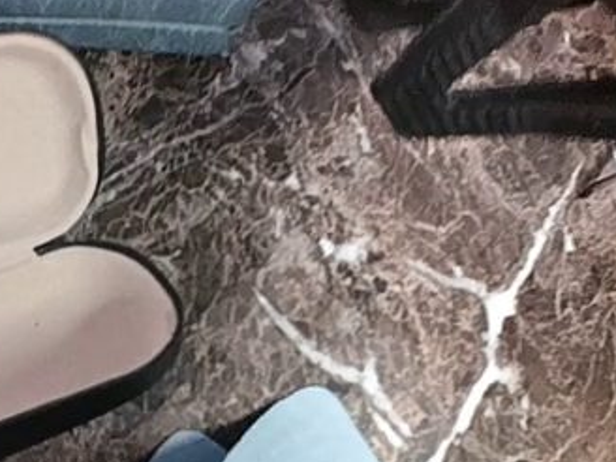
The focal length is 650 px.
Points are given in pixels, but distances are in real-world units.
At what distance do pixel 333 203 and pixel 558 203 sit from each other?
119mm

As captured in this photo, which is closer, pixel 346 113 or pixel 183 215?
pixel 183 215

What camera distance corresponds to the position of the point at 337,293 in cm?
21.2

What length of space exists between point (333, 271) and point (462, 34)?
104mm

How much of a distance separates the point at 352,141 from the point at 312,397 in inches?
3.82

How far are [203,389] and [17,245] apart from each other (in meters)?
0.07

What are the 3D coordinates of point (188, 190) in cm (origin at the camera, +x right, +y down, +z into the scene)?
(-3.8, -1.3, 20.2)

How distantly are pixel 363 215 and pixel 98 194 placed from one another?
9.2 centimetres

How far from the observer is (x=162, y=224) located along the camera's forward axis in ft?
0.64

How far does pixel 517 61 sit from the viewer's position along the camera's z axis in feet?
0.98

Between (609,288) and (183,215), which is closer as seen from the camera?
(183,215)

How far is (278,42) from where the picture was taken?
23.8 centimetres

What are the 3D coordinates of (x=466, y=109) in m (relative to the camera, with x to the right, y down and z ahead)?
(0.036, -0.028, 0.143)

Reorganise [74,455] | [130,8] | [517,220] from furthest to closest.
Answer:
1. [517,220]
2. [130,8]
3. [74,455]

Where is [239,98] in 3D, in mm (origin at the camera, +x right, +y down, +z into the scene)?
(-23, -46, 221)

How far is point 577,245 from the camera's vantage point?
0.904ft

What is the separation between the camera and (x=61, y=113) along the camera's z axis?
159 millimetres

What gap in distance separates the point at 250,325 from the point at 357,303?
0.130ft

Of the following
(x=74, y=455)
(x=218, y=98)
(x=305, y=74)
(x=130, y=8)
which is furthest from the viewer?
(x=305, y=74)

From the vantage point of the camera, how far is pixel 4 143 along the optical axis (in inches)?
6.14

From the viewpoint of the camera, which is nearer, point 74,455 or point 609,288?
point 74,455

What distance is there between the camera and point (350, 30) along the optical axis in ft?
0.84

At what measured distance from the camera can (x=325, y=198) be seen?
223mm
